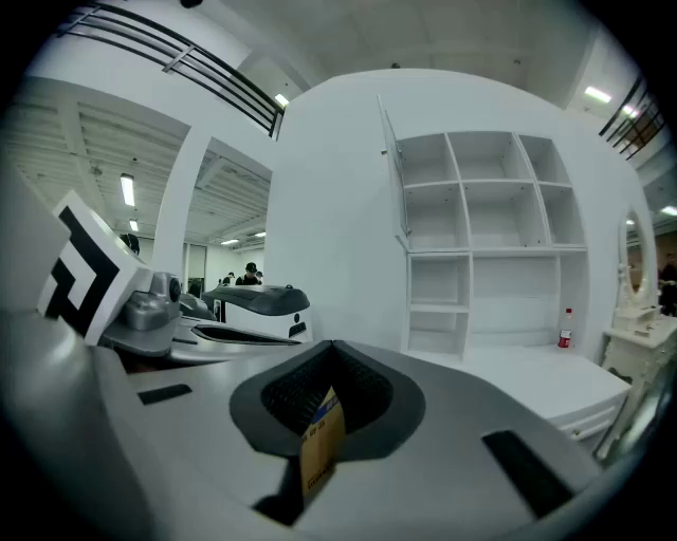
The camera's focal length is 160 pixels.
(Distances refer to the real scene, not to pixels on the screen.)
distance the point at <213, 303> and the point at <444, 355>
around 119.5cm

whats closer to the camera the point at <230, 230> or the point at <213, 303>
the point at <213, 303>

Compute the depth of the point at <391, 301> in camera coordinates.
around 90.8cm

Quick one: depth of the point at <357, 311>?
around 100.6cm

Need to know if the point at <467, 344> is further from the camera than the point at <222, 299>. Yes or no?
no

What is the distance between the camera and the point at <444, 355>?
around 61.0cm

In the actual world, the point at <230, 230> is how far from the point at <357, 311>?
around 457.4cm

